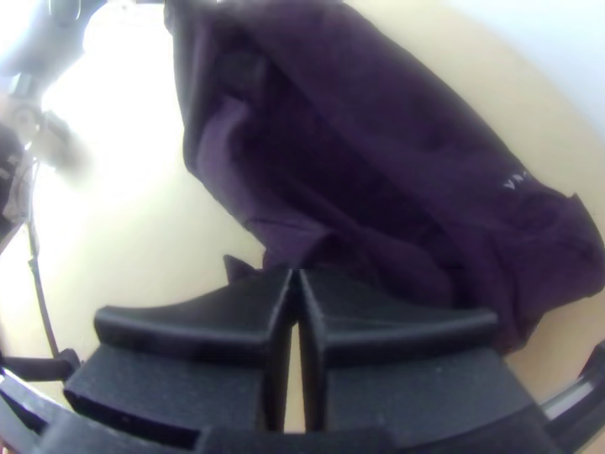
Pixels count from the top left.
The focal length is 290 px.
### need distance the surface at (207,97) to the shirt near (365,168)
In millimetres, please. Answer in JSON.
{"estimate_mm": 168}

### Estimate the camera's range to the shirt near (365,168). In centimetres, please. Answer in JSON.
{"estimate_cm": 22.6}

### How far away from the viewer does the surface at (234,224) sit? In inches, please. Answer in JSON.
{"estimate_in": 10.3}

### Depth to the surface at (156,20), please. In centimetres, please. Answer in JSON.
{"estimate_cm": 41.0}

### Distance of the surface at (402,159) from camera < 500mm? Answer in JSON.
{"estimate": true}

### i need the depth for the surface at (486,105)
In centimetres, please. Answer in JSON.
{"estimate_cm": 26.3}

